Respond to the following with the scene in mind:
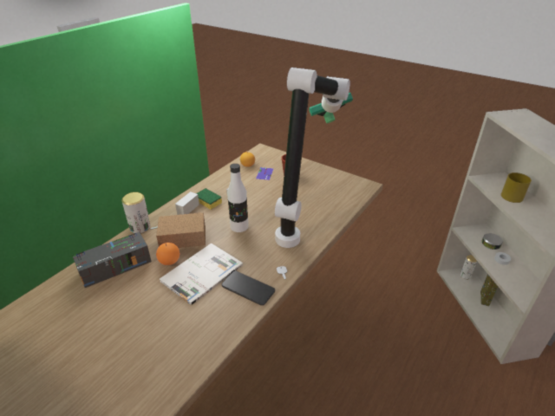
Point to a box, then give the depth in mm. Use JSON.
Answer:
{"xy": [112, 259], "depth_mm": 1157}

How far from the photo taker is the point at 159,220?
1.306 meters

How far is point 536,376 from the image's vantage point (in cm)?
176.7

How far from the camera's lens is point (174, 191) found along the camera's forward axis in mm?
2008

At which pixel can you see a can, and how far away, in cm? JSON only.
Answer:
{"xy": [136, 212], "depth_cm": 129.1}

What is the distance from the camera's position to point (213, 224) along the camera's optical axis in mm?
1379

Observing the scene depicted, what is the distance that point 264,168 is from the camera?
1666mm

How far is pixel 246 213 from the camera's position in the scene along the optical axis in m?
1.325

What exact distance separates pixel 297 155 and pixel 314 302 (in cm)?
113.2

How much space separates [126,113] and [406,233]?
1723 mm

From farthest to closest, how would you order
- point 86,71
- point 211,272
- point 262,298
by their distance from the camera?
point 86,71 > point 211,272 > point 262,298

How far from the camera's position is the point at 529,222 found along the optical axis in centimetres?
161.9

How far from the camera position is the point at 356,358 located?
6.038ft

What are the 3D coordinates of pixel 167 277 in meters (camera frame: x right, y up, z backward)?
(-0.309, -0.196, -1.172)

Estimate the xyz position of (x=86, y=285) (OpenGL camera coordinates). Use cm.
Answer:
(-52.9, -21.5, -115.2)

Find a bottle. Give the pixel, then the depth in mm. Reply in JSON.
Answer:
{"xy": [237, 201], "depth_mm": 1275}

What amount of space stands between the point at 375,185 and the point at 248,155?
1.658 ft

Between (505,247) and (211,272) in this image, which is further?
(505,247)

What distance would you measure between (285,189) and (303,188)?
0.359m

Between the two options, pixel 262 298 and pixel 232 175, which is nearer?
pixel 262 298

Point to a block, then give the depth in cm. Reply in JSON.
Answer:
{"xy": [187, 204], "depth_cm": 140.7}
